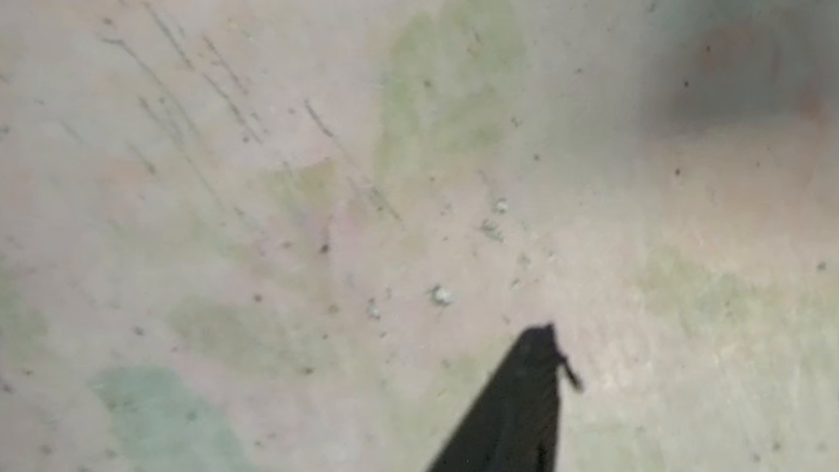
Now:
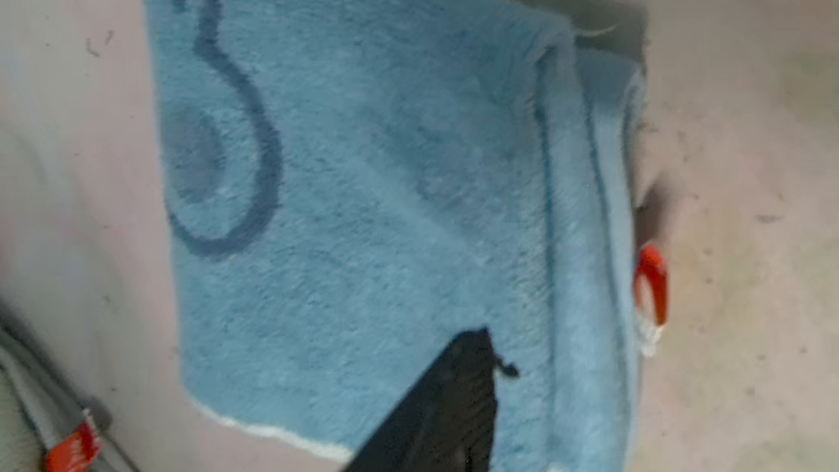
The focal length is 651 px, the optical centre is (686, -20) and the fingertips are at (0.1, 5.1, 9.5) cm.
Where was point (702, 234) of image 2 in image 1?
[494, 356]
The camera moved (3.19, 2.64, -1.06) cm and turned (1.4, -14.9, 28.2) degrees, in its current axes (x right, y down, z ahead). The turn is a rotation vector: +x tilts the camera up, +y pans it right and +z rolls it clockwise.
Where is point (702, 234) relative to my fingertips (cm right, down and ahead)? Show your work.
Same point in image 1: (494, 356)
Lens distortion: small, but non-square pixels can throw off triangulation
Depth by eye ≈ 15.0 cm
Right of the camera ≈ 0.4 cm
Down from the camera ≈ 5.4 cm
Offset = (right, down, depth) - fingertips = (0.4, 5.4, 15.0) - (0.1, 5.1, 9.5) = (0.3, 0.3, 5.5) cm
Is that point where the fingertips would close? no
